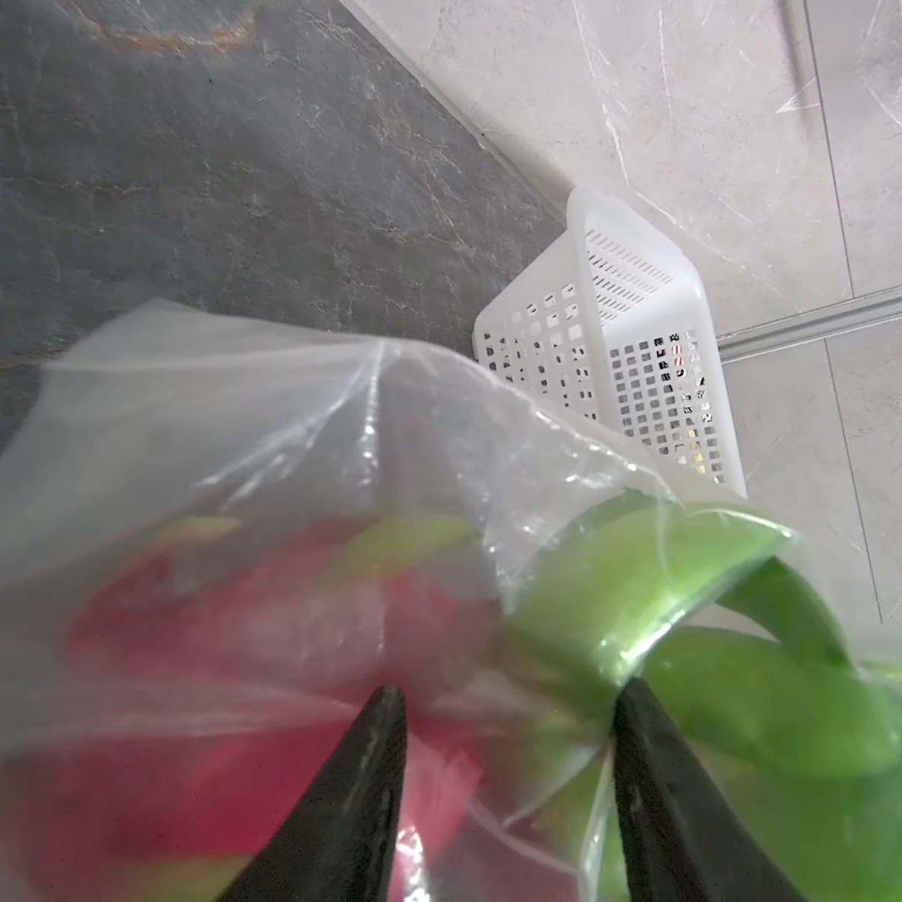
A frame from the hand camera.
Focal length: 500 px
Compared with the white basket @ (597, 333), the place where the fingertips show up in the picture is lower.
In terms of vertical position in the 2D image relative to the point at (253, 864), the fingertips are further up.
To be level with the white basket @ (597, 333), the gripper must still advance 6.8 inches.
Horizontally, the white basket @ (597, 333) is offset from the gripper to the right.
